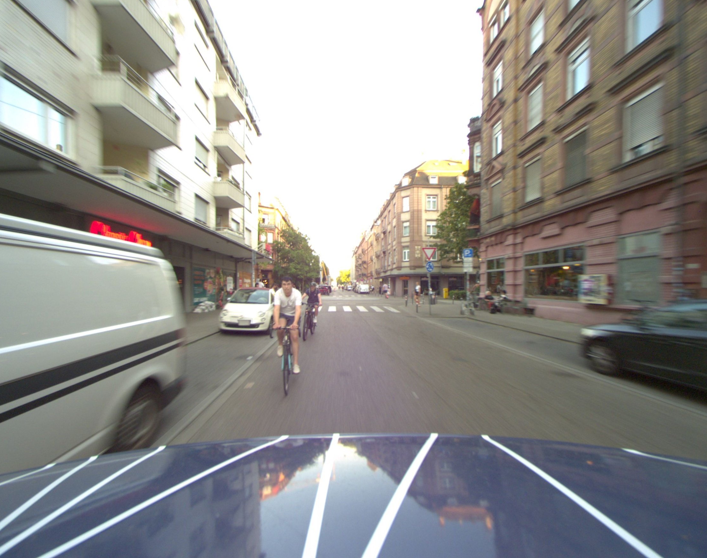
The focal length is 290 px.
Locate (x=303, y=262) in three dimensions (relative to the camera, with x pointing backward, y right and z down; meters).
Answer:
(-47.28, -8.24, -2.61)

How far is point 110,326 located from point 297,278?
51398 mm

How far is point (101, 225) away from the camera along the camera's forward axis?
8293 mm

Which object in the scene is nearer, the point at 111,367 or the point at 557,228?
the point at 111,367

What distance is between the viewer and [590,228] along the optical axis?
1107 cm

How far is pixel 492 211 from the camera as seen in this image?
17649 mm

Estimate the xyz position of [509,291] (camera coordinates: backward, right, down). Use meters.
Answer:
(-15.69, 8.09, 0.69)

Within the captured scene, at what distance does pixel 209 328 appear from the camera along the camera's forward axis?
10.2 meters

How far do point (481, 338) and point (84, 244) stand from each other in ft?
40.6

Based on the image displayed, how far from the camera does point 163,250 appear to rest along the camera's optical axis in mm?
11578

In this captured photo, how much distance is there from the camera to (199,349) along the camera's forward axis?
7.24 meters

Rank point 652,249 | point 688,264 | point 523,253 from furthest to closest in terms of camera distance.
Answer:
point 523,253 > point 652,249 > point 688,264

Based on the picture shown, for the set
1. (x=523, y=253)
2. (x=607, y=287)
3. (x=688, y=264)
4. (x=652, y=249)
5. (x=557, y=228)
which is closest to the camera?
(x=688, y=264)

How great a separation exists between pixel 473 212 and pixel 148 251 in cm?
1851

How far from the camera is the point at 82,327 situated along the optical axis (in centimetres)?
198

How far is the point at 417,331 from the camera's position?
10.9 metres

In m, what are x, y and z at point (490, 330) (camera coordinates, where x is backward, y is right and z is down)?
(-11.44, 5.24, 1.99)

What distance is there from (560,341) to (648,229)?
4.31 m

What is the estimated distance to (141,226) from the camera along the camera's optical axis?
925 centimetres

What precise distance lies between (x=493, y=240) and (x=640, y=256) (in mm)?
8119

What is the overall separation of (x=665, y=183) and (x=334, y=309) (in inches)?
617

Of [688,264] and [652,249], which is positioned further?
[652,249]

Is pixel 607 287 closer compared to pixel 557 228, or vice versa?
pixel 607 287
